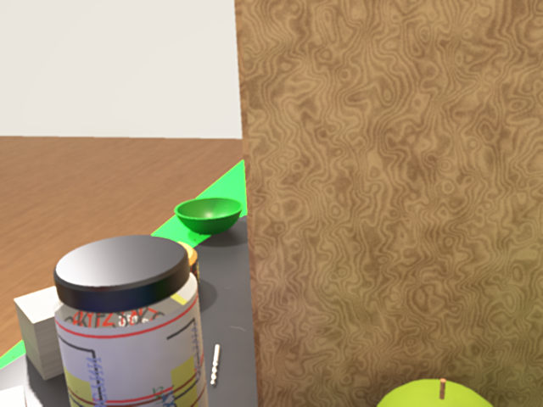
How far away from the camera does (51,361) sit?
0.409 meters

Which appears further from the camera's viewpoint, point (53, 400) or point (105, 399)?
point (53, 400)

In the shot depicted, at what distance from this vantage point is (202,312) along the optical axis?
19.52 inches

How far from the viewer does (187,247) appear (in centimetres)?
55.1

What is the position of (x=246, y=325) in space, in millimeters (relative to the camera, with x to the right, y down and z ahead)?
(-21, 104, 472)

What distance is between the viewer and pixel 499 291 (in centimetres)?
29.3

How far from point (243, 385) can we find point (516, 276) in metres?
0.202

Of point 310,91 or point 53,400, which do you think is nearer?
point 310,91

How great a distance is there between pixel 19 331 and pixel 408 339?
2028mm

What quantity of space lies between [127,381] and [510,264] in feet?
0.673

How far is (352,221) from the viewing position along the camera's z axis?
0.280 metres

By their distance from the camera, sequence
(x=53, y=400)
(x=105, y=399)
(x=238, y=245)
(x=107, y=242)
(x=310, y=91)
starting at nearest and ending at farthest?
1. (x=310, y=91)
2. (x=105, y=399)
3. (x=107, y=242)
4. (x=53, y=400)
5. (x=238, y=245)

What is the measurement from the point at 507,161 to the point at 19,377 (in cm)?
36.9

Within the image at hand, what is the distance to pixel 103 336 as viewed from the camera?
267mm

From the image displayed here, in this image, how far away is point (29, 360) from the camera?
0.434 meters

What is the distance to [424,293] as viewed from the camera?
29.3 cm

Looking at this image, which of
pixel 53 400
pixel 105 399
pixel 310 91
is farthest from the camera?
pixel 53 400

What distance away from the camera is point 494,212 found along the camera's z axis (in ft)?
0.916

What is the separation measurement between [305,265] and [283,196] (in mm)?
40

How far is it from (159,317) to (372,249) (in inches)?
4.44

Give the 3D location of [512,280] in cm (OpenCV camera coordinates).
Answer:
(12.7, 4.1, 29.1)

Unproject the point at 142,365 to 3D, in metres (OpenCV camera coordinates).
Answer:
(-0.064, 0.080, 0.275)

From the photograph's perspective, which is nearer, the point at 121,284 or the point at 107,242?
the point at 121,284
